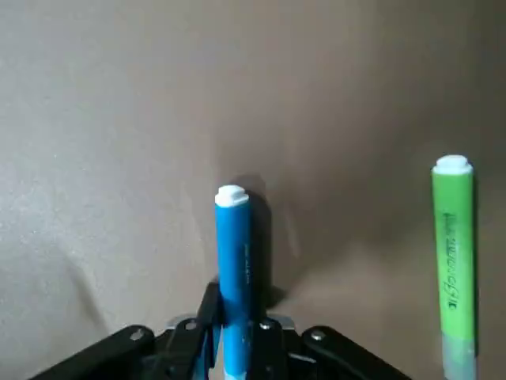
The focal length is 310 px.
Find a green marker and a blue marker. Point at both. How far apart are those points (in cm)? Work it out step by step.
Green marker: at (452, 253), depth ≈ 14.5 cm
Blue marker: at (233, 262), depth ≈ 13.2 cm
Difference in the image plane ≈ 10.4 cm
Depth difference = 14.5 − 13.2 = 1.3 cm
Total distance = √(difference in the image plane² + depth difference²) = √(10.4² + 1.3²) = 10.5 cm
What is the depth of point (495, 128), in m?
0.138
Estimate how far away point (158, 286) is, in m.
0.152
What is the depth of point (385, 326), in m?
0.166
